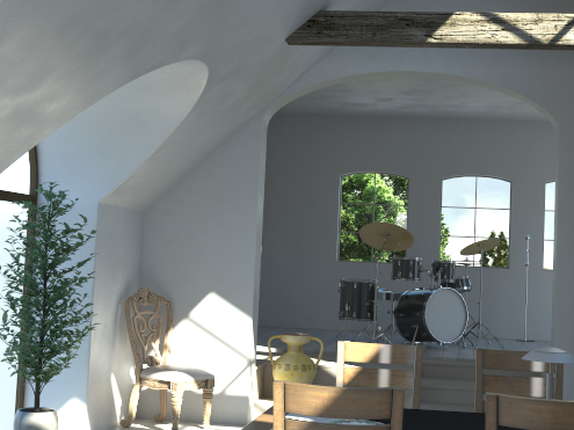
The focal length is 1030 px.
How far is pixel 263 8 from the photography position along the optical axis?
6.88m

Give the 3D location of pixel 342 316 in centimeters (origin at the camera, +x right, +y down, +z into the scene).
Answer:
(64, 116, 1176)

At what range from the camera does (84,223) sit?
317 inches

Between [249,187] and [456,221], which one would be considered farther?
[456,221]

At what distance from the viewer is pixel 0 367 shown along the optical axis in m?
7.68

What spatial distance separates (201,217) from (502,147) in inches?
237

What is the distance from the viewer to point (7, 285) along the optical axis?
7206 millimetres

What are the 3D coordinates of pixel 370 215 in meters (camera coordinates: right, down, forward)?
(1.15, 0.00, 14.14)

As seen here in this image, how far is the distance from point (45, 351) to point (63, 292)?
44 cm

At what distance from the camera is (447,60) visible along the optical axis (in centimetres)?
882

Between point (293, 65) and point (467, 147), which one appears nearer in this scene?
point (293, 65)

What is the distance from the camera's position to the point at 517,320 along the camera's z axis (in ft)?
44.8

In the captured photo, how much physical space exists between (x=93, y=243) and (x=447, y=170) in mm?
6958

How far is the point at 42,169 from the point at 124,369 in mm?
1891

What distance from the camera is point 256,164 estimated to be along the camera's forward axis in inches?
356

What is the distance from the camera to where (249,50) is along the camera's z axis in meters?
7.42

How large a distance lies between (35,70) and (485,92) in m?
7.31

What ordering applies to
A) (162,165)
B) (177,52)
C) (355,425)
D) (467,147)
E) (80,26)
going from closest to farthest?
(355,425), (80,26), (177,52), (162,165), (467,147)

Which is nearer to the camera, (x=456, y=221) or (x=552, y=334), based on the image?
(x=552, y=334)

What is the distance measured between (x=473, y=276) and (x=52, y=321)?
7.67m

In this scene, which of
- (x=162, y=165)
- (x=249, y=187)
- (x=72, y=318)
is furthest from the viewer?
(x=249, y=187)

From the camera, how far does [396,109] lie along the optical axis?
43.8 feet

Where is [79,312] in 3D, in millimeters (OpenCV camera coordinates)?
(-1511, 709, 7620)
